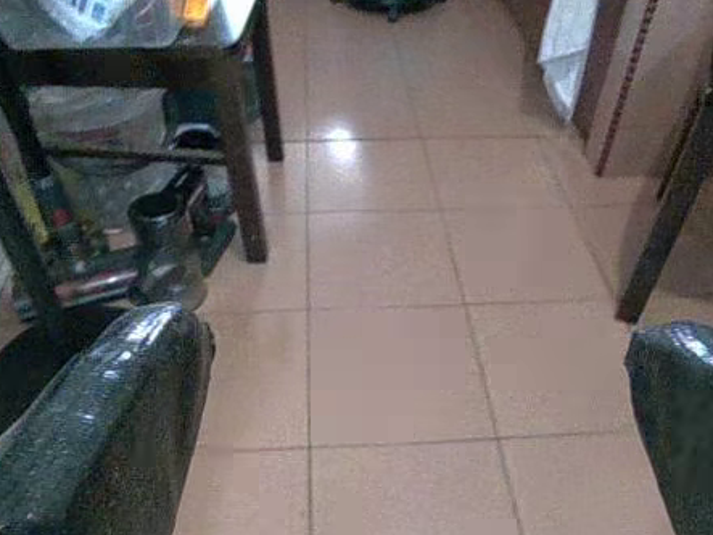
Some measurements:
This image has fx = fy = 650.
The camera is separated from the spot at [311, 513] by 849 mm.
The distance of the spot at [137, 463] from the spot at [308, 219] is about 1213 mm.
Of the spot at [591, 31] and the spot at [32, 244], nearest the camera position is the spot at [32, 244].
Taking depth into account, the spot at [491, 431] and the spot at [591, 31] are 884 mm apart.
